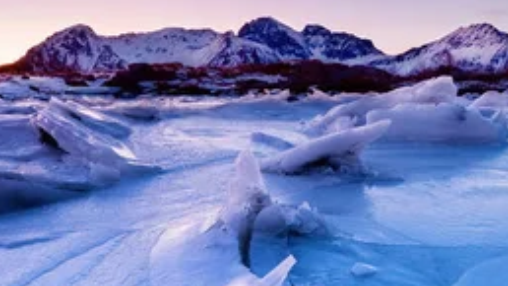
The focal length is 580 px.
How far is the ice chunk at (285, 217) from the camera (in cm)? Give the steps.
Edges: (254, 222), (324, 221)
Physical span ≈ 35.0 cm
Span in pixels = √((324 − 254)² + (222 − 221)²) = 70 px
Distance = focal length × physical span ÷ span in pixels = 580 × 35.0 ÷ 70 = 290.0 cm
